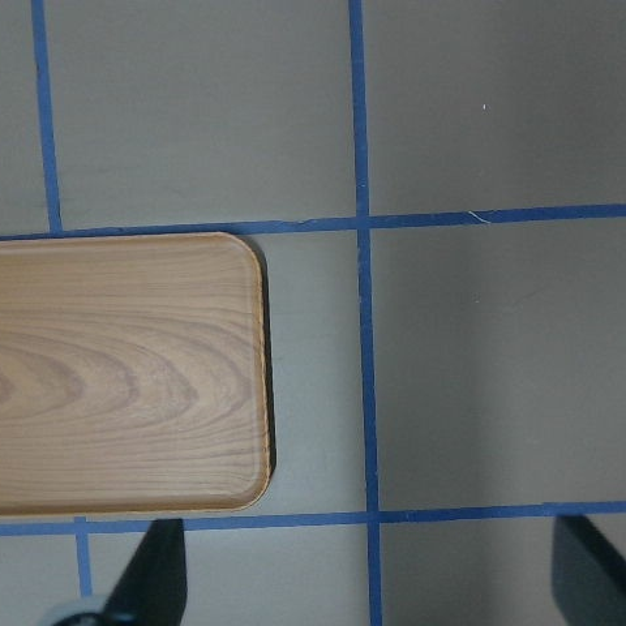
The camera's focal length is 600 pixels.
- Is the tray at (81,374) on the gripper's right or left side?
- The tray at (81,374) is positioned to the gripper's left.
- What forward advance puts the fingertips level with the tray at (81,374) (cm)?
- The tray at (81,374) lies ahead of the gripper tips, along the gripper axis, by 32.7 centimeters.
